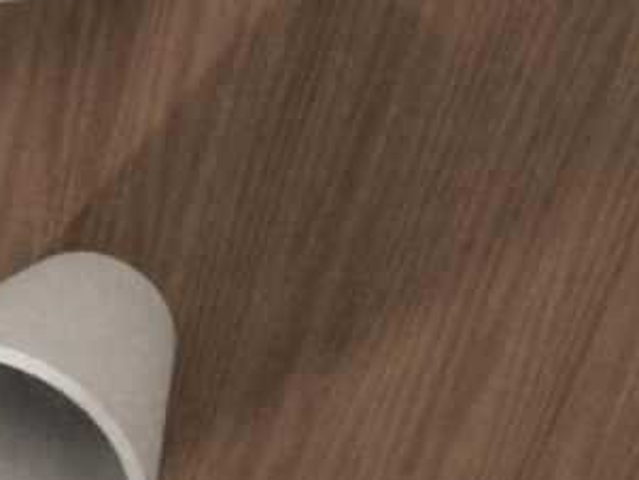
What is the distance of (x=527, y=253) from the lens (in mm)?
278

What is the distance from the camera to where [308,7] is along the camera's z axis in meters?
0.264

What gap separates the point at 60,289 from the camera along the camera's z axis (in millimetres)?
235

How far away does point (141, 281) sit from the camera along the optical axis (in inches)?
10.89

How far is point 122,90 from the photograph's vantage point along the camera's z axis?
0.270 meters

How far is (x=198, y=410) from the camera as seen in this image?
293mm

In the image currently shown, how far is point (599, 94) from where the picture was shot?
0.875ft
